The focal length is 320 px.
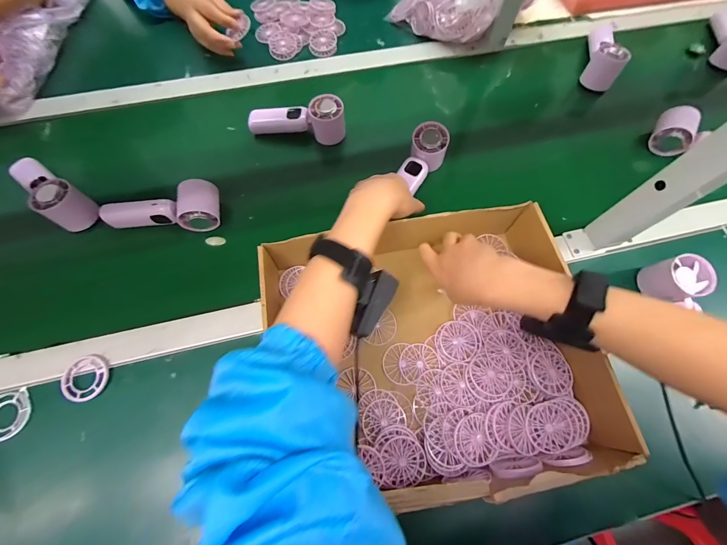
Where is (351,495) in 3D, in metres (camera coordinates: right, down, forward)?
(-0.007, 0.127, 0.182)

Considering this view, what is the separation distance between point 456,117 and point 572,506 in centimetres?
74.0

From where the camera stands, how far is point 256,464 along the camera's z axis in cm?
17.9

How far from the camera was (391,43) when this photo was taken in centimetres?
63.9

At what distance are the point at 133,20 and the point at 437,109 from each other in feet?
2.43

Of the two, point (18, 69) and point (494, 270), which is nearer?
point (494, 270)

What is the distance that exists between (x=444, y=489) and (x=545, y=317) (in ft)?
0.61

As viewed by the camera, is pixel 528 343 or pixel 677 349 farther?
pixel 528 343

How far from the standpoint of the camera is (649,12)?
0.67 meters

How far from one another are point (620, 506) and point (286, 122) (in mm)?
657

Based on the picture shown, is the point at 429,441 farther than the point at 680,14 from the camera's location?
No

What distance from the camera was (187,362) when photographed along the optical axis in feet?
1.36

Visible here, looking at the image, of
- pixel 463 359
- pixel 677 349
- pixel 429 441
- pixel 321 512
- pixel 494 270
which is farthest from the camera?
pixel 463 359

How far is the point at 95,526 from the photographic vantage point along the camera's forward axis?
35.3 cm

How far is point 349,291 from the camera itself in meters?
0.28

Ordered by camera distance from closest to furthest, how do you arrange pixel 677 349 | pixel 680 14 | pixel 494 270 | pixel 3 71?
1. pixel 677 349
2. pixel 494 270
3. pixel 3 71
4. pixel 680 14

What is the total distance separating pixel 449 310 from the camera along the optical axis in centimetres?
42.9

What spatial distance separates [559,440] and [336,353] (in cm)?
27.9

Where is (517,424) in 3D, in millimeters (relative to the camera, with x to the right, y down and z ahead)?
(171, 168, 355)

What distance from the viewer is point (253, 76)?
587mm

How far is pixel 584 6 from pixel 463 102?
28.1 cm

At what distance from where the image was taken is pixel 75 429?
1.192 feet

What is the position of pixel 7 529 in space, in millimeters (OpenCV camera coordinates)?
(-377, 273, 340)
